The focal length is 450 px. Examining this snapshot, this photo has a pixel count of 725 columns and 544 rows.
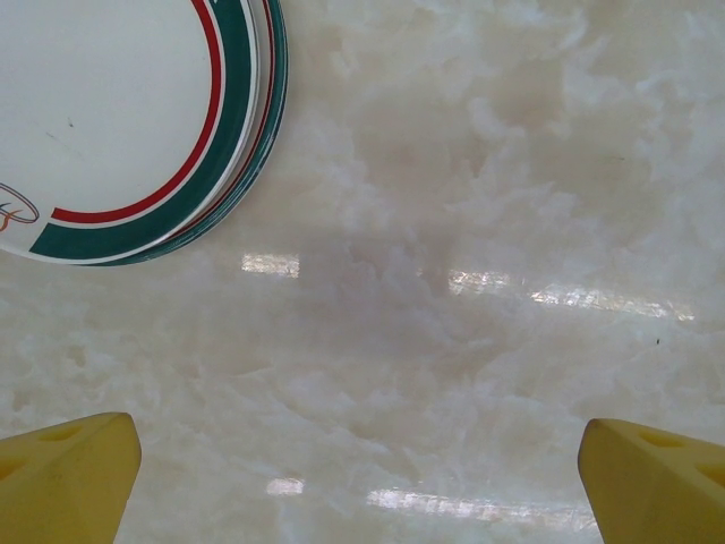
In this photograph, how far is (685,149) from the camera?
23.2 centimetres

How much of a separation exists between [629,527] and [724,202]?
0.23 meters

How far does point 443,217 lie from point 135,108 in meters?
0.17

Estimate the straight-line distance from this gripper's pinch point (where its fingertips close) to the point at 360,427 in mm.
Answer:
175

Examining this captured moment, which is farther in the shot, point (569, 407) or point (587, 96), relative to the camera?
point (569, 407)

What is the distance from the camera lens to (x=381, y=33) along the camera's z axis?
0.23 meters

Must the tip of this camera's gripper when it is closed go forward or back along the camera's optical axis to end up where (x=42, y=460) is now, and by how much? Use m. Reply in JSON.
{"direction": "back", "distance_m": 0.024}

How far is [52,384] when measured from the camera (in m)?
0.27

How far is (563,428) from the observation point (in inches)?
10.02

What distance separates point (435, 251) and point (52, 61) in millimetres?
217

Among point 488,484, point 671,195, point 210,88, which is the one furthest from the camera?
point 488,484

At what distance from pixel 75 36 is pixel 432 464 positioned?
0.30 metres

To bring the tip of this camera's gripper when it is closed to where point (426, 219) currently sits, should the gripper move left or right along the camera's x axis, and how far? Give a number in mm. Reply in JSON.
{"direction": "right", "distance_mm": 38}

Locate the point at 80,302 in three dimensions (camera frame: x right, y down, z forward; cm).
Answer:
(-16.0, 1.5, 25.9)

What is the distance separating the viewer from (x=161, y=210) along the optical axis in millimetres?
212

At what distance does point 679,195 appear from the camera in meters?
0.23

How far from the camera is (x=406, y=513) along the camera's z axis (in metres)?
0.27

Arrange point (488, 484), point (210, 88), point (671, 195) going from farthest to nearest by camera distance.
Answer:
point (488, 484), point (671, 195), point (210, 88)

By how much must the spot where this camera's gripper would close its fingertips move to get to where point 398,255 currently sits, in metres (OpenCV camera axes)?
(0.023, -0.045, 0.153)

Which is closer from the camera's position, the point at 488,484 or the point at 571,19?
the point at 571,19

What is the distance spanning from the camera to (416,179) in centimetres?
24.1

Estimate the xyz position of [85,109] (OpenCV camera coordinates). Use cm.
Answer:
(-13.6, -8.4, 22.3)

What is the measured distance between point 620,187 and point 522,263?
6.5 centimetres

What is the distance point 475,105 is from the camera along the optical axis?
0.23 metres

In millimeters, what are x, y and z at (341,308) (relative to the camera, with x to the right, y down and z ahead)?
(-8, 19, 252)

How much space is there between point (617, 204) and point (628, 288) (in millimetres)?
46
